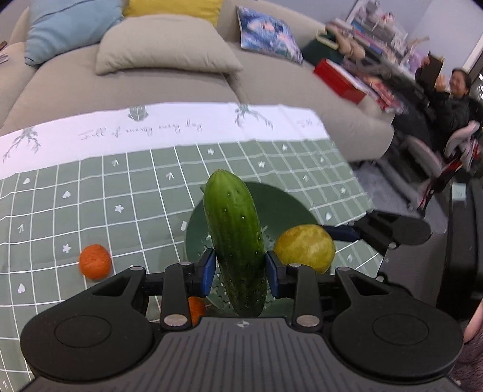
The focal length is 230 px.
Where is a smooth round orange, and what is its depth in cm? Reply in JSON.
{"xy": [94, 259], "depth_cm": 22.8}
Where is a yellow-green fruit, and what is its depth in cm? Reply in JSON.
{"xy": [305, 244], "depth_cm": 20.9}
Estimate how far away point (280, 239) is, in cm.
22.8
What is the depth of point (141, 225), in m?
0.313
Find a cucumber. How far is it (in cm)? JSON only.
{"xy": [230, 213], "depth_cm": 12.0}
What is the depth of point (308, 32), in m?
1.069
